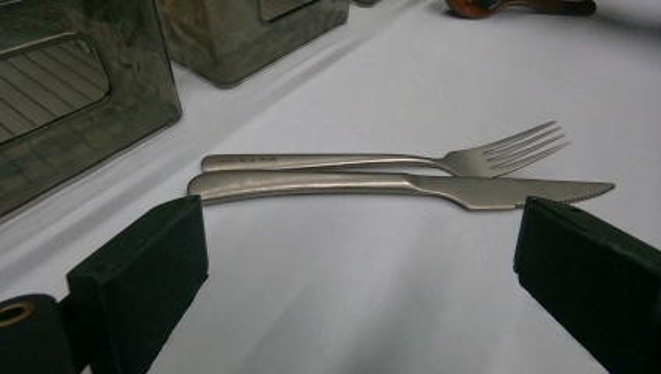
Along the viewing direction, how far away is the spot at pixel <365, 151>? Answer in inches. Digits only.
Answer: 7.7
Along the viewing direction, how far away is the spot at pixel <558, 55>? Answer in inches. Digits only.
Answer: 11.8
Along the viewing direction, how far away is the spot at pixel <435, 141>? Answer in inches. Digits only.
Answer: 8.2
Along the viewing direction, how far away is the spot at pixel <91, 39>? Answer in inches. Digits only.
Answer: 5.4
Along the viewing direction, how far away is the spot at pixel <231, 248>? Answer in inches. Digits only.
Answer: 5.8
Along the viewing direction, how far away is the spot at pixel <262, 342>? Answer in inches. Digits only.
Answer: 4.9
